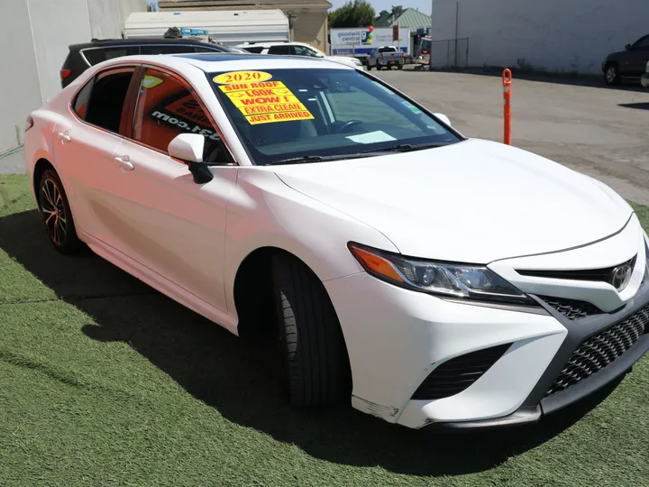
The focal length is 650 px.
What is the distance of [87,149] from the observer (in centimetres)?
404

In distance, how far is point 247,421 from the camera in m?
2.85

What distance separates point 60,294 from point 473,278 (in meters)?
2.92

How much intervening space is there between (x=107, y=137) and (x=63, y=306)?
42.3 inches

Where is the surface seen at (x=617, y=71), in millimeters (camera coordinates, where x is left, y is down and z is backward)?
(-9291, -5455, -20641)

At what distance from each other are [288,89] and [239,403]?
1.68m

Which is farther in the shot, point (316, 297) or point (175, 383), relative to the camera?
point (175, 383)

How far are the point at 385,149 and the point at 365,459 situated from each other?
5.03 ft

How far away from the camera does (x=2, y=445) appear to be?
8.73ft

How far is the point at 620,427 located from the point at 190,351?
82.9 inches

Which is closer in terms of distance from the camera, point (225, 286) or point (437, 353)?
point (437, 353)

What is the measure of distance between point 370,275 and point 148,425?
47.7 inches

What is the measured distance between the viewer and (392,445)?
106 inches

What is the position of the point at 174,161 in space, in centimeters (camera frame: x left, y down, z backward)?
(77, -42, -335)

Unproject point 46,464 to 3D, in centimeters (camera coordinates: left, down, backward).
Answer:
(109, 86, -255)

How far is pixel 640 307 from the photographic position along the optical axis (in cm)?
263

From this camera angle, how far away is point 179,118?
3463 millimetres

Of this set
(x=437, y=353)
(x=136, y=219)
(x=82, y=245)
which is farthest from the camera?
(x=82, y=245)

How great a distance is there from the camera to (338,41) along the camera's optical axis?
55.9m

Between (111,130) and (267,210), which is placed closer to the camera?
(267,210)

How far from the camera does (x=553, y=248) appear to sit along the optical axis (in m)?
2.44

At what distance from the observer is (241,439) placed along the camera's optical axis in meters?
2.71

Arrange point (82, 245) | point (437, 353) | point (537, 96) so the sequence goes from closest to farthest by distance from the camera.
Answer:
point (437, 353) → point (82, 245) → point (537, 96)
